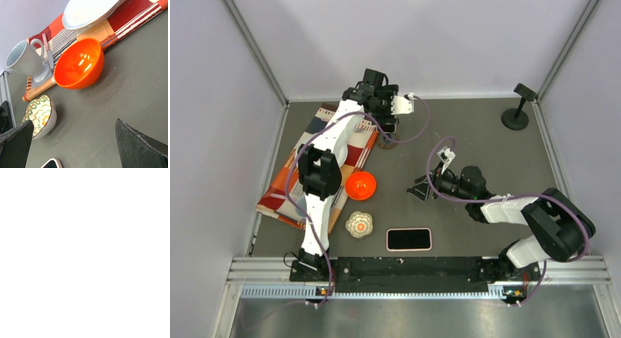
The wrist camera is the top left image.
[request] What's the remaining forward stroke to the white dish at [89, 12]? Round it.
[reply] Around 0.39 m.
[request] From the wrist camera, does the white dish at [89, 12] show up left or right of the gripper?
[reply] Right.
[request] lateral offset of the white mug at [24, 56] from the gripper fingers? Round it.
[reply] 0.13 m to the left.
